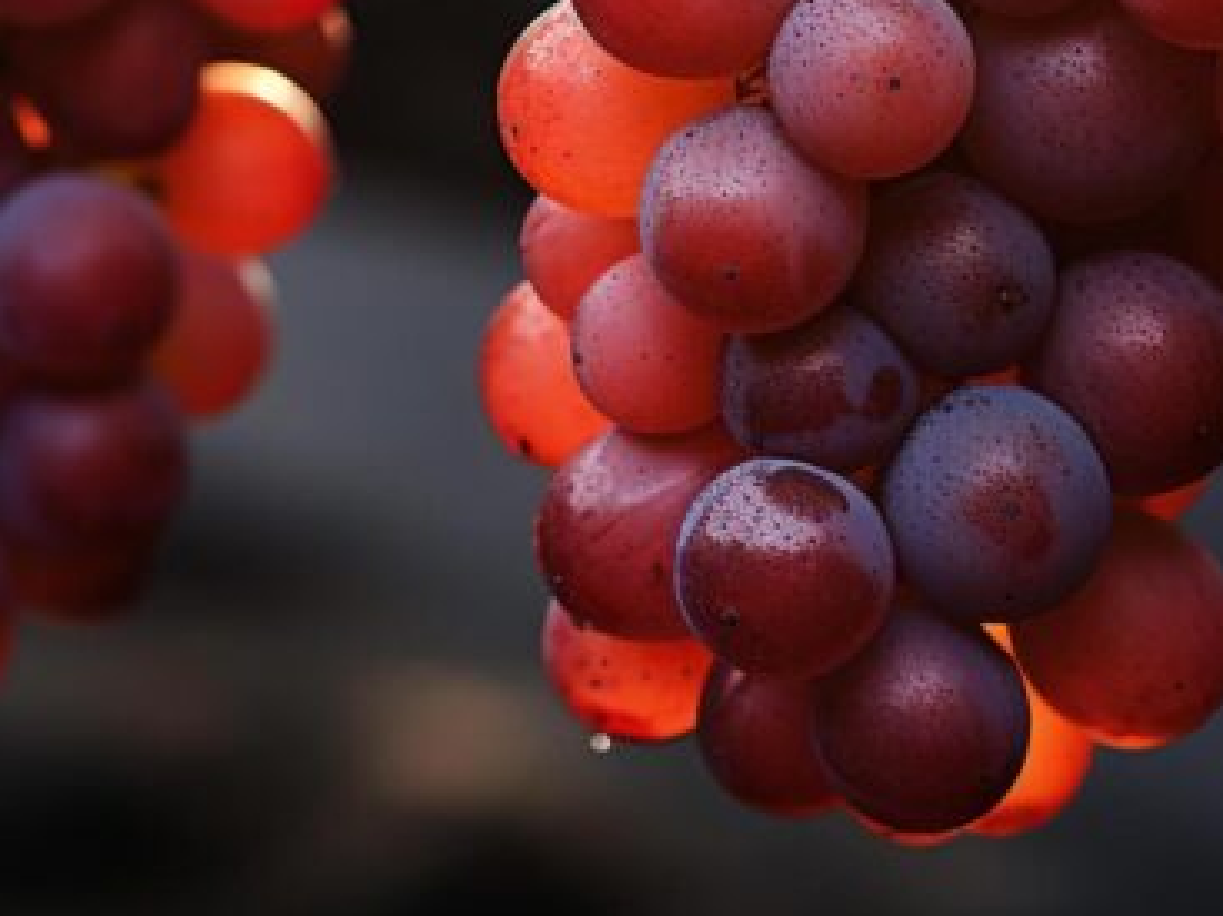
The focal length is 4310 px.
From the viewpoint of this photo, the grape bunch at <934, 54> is 37 cm away.
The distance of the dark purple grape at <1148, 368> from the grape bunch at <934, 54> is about 3 cm.
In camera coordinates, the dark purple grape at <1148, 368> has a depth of 37 cm.
